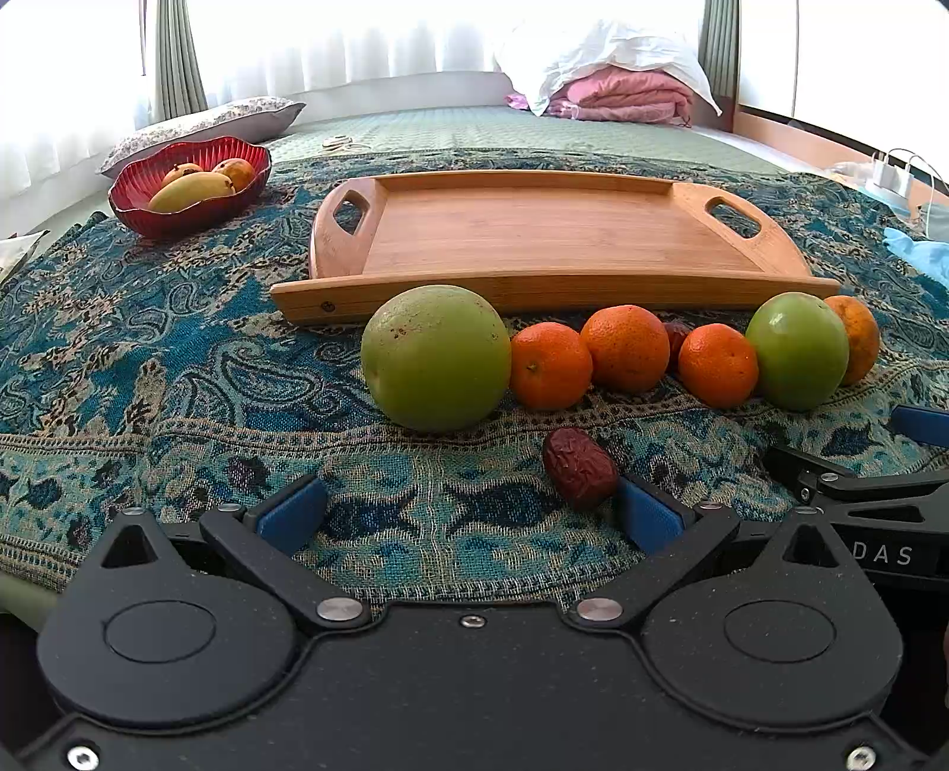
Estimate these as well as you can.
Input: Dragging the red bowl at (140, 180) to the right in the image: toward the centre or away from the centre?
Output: toward the centre
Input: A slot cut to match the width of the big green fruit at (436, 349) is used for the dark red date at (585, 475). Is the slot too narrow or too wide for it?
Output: too wide
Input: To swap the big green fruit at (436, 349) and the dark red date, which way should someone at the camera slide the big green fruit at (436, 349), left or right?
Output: right
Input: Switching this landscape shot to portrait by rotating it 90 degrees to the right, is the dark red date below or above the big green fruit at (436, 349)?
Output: below
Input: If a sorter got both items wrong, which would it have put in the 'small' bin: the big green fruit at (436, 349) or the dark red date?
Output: the big green fruit
